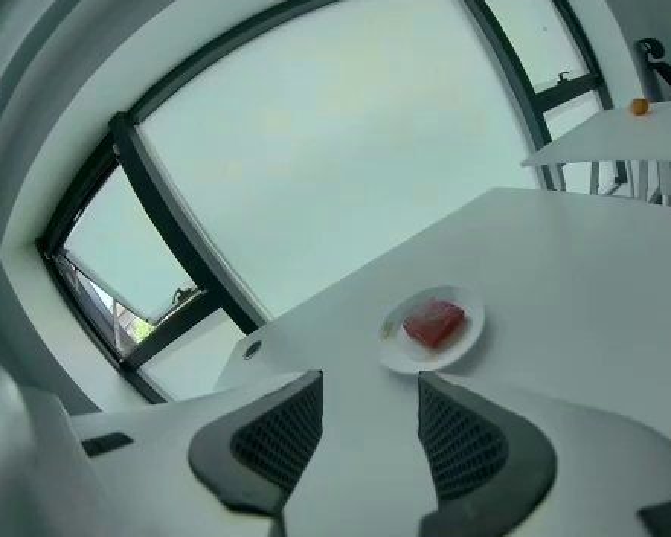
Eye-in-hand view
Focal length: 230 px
[INFO] more remote of the point at column 342, row 58 and the meat at column 436, row 322: The point at column 342, row 58.
[INFO] larger camera distance the point at column 410, row 466 or the point at column 249, row 206: The point at column 249, row 206.
[INFO] measured depth of the point at column 539, row 177: 0.845 meters.
[INFO] range the point at column 410, row 466 to the meat at column 436, row 322: 0.154 meters.
[INFO] the point at column 203, row 209 depth estimate: 0.887 meters.
